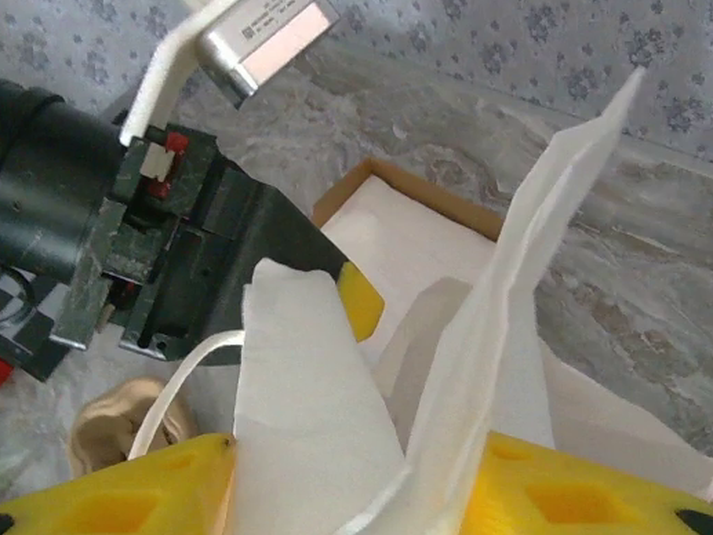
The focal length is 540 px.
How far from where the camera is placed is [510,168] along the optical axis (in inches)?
24.97

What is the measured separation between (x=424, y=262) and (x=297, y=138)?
28.2cm

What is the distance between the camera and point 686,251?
540mm

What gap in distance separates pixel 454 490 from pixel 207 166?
0.112 m

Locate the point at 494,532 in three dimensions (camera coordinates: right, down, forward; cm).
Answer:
(1.7, 3.3, 6.9)

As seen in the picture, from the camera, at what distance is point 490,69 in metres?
0.713

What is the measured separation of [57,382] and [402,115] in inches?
20.80

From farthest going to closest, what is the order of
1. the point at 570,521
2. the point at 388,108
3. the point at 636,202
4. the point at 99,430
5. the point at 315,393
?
the point at 388,108 > the point at 636,202 > the point at 99,430 > the point at 315,393 > the point at 570,521

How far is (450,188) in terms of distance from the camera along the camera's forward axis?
0.634m

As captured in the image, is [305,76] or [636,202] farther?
[305,76]

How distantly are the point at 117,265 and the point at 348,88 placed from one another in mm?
672

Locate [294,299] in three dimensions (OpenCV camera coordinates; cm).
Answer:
(-1.7, 0.9, 14.6)

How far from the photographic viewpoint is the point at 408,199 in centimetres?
60.3

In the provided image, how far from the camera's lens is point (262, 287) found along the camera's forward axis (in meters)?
0.154

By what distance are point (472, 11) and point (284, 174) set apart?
310 mm

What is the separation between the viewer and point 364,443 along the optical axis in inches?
3.90

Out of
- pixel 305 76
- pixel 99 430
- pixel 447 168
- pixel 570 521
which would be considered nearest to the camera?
pixel 570 521

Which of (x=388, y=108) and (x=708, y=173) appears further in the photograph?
(x=388, y=108)

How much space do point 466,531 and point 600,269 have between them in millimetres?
517

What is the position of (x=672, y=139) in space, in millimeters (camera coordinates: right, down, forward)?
(363, -147, 624)

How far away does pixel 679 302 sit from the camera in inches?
20.20

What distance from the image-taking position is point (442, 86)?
2.410 feet

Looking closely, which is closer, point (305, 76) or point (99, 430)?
point (99, 430)
